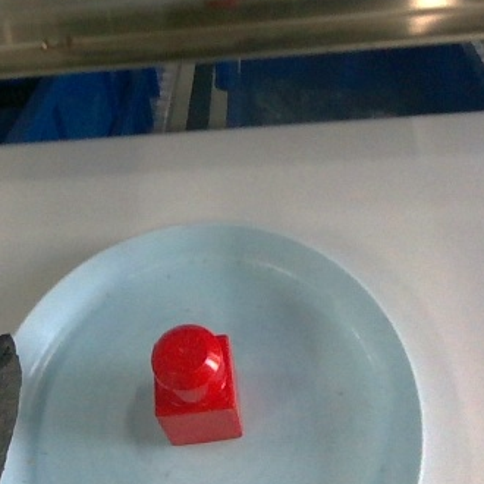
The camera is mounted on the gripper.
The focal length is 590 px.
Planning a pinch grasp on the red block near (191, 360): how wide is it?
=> Roughly 1.3 inches.
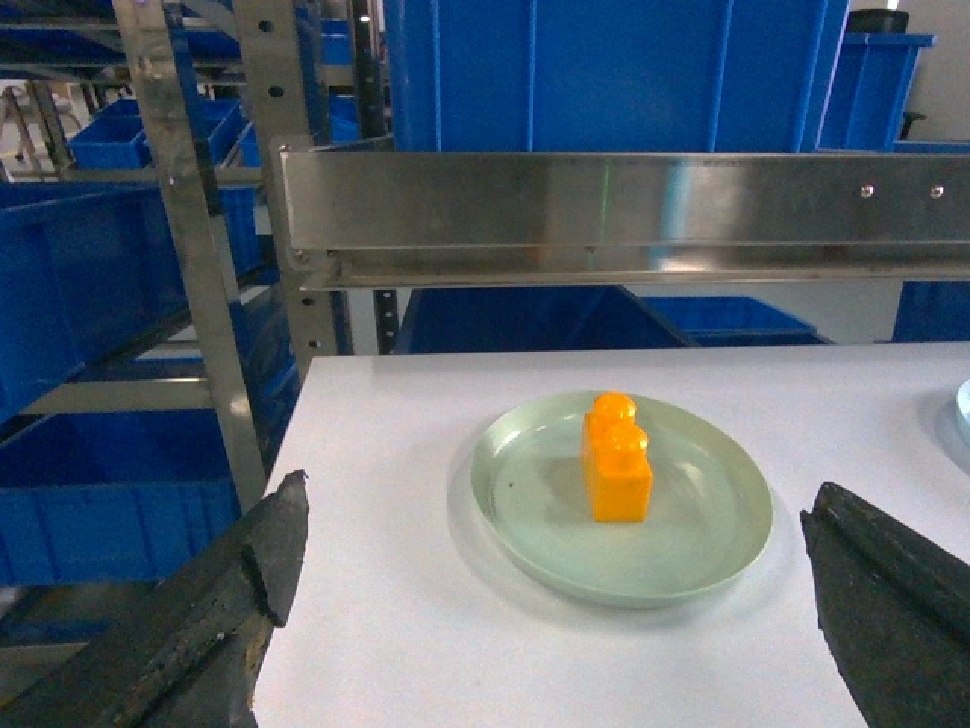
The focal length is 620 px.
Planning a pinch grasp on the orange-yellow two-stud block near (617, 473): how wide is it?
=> Roughly 1.5 inches.
